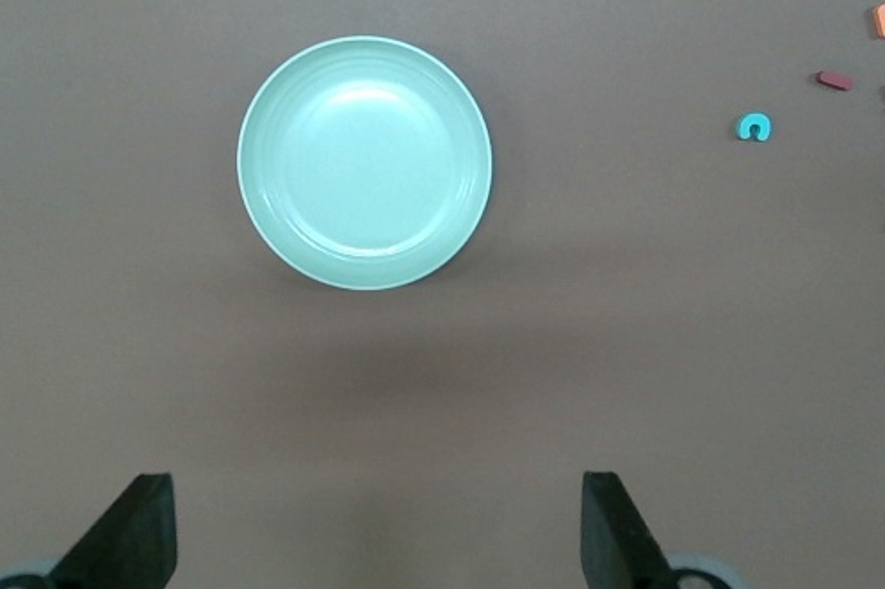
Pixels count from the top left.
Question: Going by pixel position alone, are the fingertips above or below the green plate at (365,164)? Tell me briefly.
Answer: The fingertips appear below the green plate at (365,164) in the picture.

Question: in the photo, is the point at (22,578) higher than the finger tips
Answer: No.

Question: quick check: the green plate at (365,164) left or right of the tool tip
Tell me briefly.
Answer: The answer is left.

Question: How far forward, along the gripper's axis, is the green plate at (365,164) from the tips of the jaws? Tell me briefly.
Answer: 396 mm from the fingertips.

